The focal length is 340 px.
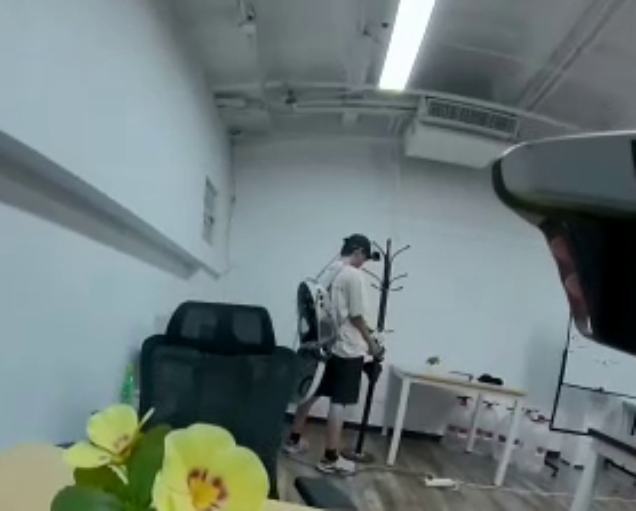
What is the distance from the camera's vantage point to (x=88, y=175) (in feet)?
4.127

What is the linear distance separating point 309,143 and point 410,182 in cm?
113.2

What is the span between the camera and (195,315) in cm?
111.0

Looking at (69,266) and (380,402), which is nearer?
(69,266)

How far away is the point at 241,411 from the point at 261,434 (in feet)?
0.319

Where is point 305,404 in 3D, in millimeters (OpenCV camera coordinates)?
(-45, 1126, 2593)

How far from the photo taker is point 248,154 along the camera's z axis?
13.358 feet

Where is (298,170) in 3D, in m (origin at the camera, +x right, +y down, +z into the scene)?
(-0.187, -0.921, 4.059)

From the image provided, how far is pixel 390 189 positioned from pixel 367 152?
46.1cm

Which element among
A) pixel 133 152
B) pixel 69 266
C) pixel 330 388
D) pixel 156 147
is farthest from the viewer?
pixel 330 388

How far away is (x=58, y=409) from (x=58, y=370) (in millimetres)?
192

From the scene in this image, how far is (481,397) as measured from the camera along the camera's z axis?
3.490 m

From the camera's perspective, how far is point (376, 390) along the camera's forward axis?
11.897 ft

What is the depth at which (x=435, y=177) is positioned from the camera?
4.133 m

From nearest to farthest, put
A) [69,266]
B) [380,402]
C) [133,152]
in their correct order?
[69,266], [133,152], [380,402]

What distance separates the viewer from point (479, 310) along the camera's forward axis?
3937 mm

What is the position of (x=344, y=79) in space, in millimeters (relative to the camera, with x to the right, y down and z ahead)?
(318, -1640, 3479)

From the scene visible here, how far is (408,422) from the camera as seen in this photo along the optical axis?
3612 millimetres

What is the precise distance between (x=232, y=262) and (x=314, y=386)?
175.4 cm

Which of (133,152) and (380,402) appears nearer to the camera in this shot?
(133,152)

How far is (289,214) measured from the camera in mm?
3972

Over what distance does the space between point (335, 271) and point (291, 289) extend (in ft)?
3.975

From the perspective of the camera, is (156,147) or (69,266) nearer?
(69,266)
